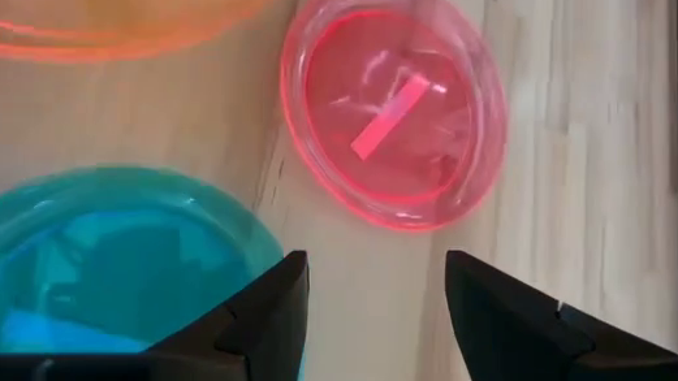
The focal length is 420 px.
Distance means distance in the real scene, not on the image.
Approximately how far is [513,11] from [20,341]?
361 mm

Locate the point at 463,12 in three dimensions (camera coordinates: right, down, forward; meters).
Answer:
(0.089, -0.126, 0.298)

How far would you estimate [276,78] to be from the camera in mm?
229

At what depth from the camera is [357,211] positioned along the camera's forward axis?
9.30 inches

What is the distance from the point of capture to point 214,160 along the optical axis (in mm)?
209

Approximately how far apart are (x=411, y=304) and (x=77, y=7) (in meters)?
0.227

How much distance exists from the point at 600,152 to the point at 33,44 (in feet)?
1.257

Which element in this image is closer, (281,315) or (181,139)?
(281,315)

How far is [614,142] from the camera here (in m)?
0.351

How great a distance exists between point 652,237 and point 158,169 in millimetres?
390

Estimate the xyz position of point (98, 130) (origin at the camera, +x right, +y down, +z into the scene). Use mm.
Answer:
(-108, -27, 189)

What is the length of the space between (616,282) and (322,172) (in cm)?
25.9

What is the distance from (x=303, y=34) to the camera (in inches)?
9.45

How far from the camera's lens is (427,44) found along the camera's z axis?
27.8cm

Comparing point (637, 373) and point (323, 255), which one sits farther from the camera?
point (323, 255)

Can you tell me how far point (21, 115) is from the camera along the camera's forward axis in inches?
7.01

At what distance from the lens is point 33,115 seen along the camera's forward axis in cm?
18.0

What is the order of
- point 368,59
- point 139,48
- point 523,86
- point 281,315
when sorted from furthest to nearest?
point 523,86 → point 368,59 → point 139,48 → point 281,315

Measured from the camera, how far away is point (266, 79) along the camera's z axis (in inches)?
8.92

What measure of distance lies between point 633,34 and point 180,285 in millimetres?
441

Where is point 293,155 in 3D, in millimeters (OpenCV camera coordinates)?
(-24, -19, 227)

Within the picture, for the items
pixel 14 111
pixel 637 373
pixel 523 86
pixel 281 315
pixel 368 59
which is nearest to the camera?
pixel 637 373

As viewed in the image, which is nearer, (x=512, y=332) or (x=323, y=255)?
(x=512, y=332)
